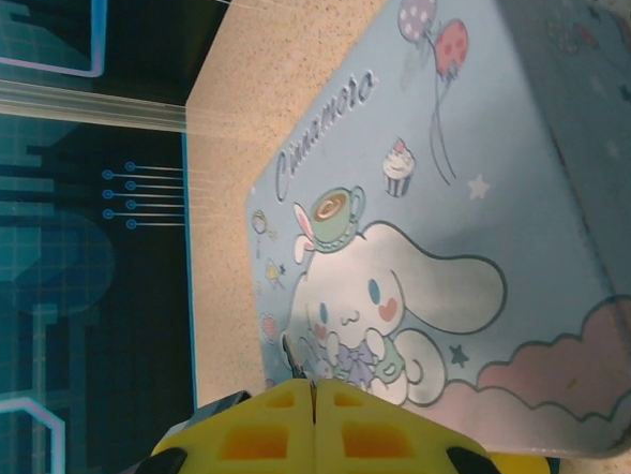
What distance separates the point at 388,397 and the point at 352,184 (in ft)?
0.228

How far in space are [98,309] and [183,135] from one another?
36.9 cm

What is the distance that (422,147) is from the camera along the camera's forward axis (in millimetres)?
116

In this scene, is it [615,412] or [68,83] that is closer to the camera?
[615,412]

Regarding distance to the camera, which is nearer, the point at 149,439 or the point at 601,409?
the point at 601,409

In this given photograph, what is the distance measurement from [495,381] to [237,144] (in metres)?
0.449

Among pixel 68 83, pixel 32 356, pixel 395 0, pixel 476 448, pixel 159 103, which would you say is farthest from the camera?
pixel 159 103

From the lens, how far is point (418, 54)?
4.60 inches

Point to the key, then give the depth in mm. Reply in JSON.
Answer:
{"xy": [290, 359], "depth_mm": 186}

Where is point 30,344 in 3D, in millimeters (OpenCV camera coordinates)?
(-462, 174, 662)

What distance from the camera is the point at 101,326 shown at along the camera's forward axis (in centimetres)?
71.4

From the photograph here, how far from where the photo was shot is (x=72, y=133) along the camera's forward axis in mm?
745

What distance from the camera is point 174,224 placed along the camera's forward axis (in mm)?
805

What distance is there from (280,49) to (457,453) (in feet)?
1.285

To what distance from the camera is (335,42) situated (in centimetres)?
30.3

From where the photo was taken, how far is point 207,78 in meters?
0.634

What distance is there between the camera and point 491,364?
0.320ft

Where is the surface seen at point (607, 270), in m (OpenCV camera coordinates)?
(0.055, 0.006, 0.079)
